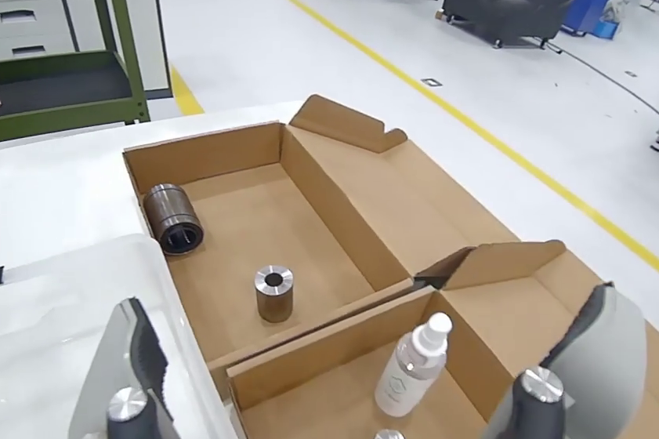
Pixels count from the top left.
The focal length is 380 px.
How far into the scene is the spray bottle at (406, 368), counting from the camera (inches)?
It's about 11.4 in away.
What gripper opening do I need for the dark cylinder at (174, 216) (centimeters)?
Approximately 5.0 cm.
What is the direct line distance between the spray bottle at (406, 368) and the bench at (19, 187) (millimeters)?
Just about 552 mm.
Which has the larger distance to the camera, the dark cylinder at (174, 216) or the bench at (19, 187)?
the bench
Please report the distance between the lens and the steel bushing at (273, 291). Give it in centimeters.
About 37.0 cm.
